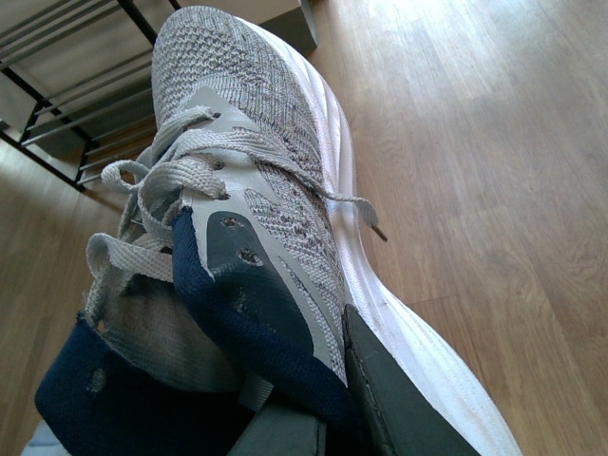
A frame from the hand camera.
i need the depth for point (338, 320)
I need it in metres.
0.08 m.
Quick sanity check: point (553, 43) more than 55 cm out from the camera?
Yes.
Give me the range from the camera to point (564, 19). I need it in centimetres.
75 cm.
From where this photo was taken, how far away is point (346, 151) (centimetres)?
17 cm.
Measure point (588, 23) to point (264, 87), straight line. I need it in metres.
0.88 m.
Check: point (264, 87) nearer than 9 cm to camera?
No.
